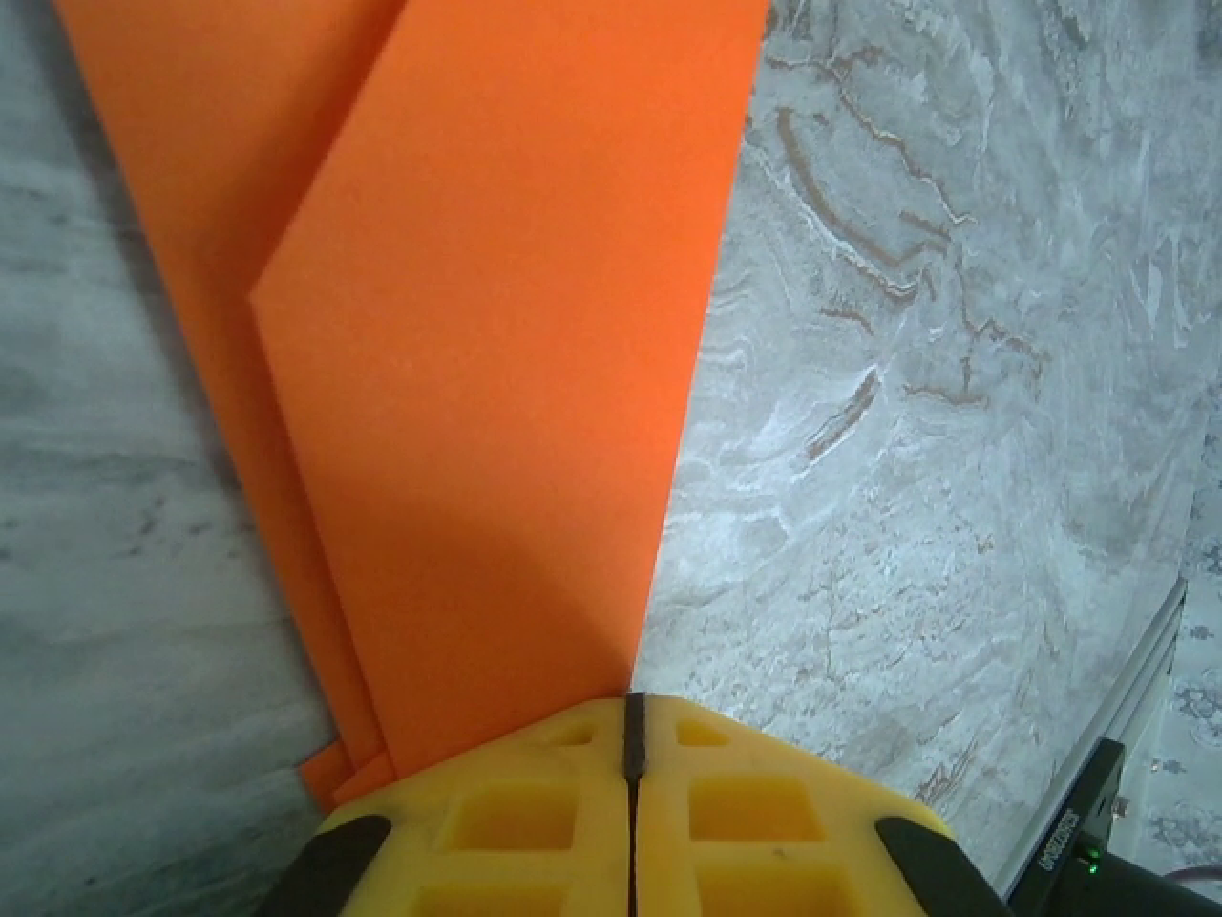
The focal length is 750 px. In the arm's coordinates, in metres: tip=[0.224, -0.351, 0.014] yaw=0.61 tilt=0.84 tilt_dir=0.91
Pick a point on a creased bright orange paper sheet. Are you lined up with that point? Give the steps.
Creased bright orange paper sheet: pixel (482, 295)
Where the gripper would land if lowered vertically: (607, 729)
Gap right in the image ≈ -0.021 m
Gap up in the image ≈ 0.054 m
Image right, in the arm's axes = (cos(yaw), sin(yaw)) = (cos(0.61), sin(0.61)) = (0.820, 0.573)
Image up, in the arm's axes = (-sin(yaw), cos(yaw)) = (-0.573, 0.820)
Move = gap right × image right + gap up × image up = -0.021 × (0.820, 0.573) + 0.054 × (-0.573, 0.820) = (-0.048, 0.032) m
New position = tip + move = (0.224, -0.351) + (-0.048, 0.032) = (0.176, -0.319) m
Length of the move = √((-0.048)² + 0.032²) = 0.058 m
Lined up (within 0.02 m)? 0.058 ≥ 0.02, so no
